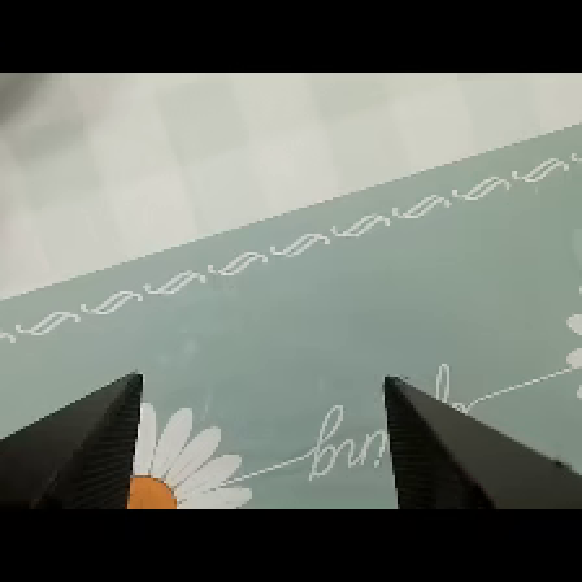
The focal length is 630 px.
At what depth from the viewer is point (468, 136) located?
0.336m

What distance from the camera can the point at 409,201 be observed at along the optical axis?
1.104ft

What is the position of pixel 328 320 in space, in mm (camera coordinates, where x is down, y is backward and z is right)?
(11, -339, 31)

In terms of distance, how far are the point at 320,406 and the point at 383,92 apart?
0.564ft

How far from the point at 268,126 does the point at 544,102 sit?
150 mm

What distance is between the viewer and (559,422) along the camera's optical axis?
357 mm

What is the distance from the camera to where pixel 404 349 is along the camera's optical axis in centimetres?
34.4

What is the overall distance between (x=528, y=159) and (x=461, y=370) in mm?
121

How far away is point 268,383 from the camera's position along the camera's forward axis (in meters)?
0.339

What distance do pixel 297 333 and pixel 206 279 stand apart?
5.7 centimetres

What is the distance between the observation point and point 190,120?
322 mm

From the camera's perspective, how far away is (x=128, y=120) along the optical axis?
0.319 metres

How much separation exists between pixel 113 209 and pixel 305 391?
0.141 metres

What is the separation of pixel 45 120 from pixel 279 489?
0.231m

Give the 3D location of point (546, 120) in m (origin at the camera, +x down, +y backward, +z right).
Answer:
(-0.098, -0.339, 0.150)

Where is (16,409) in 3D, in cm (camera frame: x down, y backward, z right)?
(5.7, -32.9, -13.4)

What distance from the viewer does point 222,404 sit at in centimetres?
33.8

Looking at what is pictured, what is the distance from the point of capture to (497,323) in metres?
0.348
